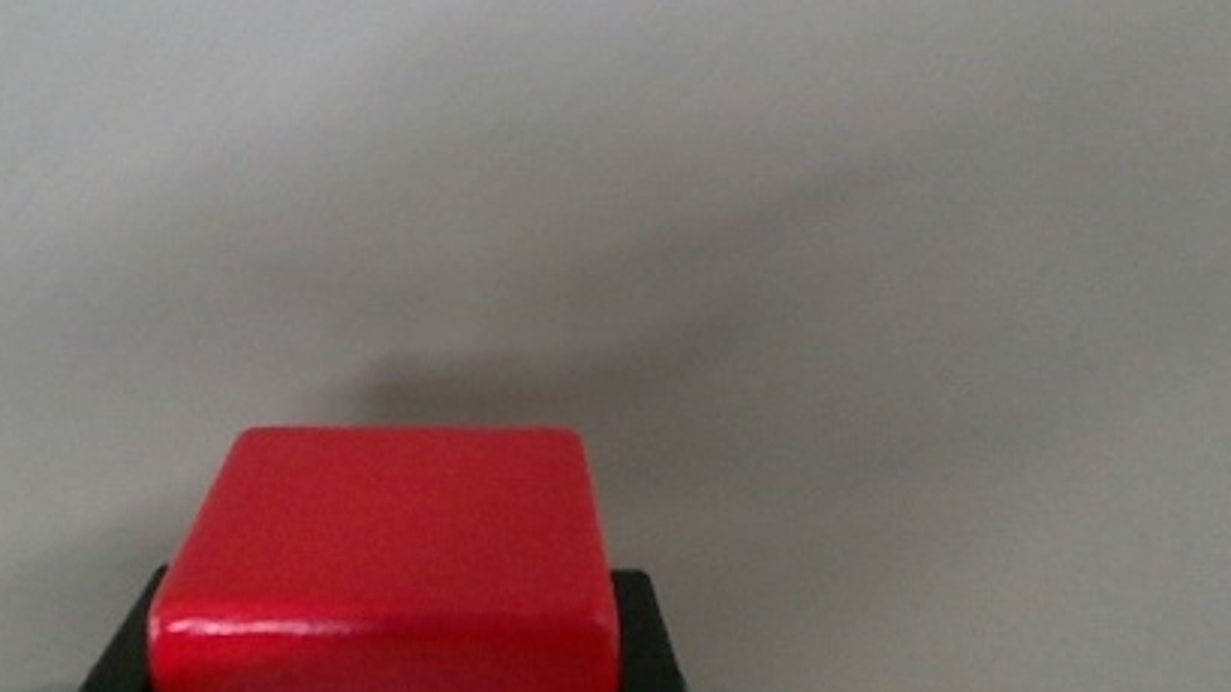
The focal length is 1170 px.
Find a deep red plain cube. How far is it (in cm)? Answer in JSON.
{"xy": [386, 612], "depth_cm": 12.2}
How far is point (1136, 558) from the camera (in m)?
0.22
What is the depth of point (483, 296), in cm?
20.5
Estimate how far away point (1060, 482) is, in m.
0.21
